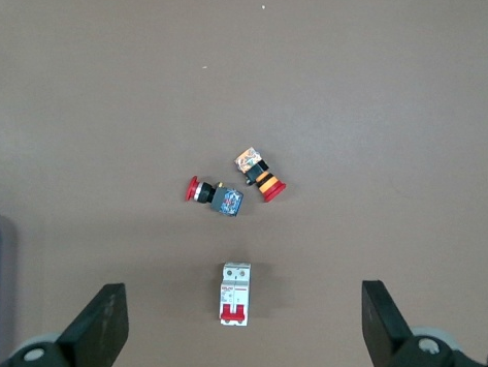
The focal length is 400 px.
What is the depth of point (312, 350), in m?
0.58
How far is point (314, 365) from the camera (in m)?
0.57
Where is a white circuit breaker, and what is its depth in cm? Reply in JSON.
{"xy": [234, 288], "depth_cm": 52.0}
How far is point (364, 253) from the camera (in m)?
0.58
